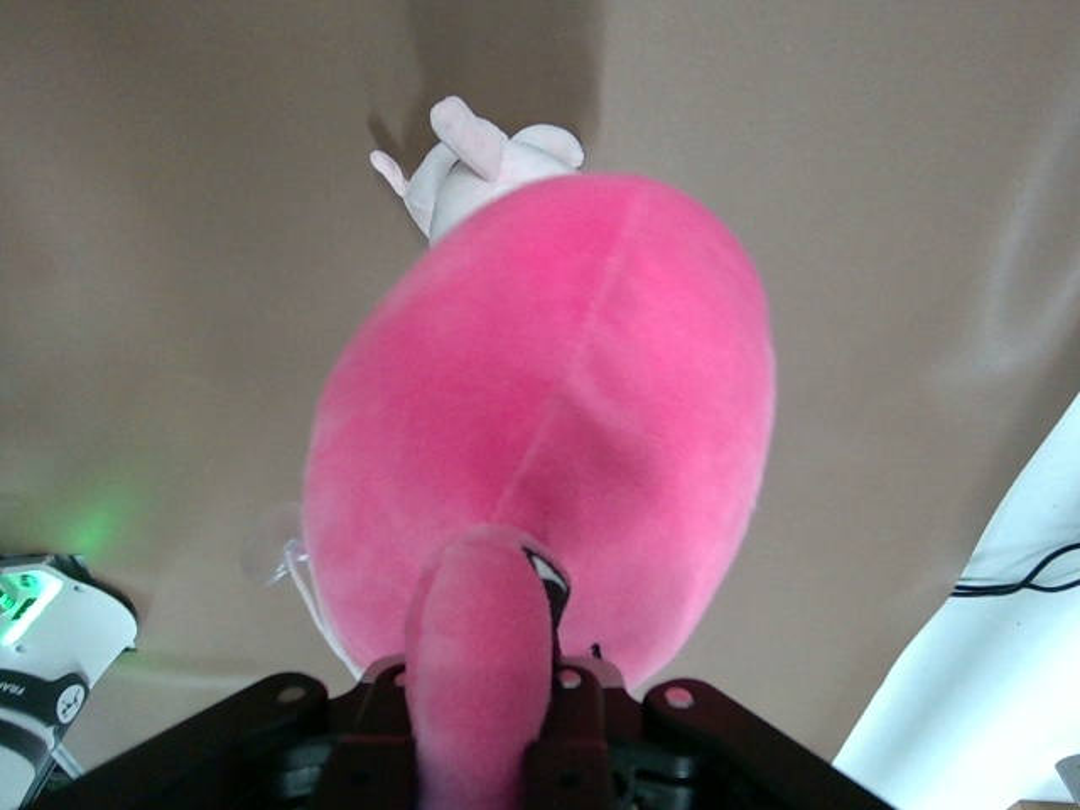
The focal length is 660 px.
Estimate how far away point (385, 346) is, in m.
0.192
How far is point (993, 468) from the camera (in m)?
0.609
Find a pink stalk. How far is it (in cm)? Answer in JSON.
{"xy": [478, 658], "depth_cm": 10.4}
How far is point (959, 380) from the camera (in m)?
0.549
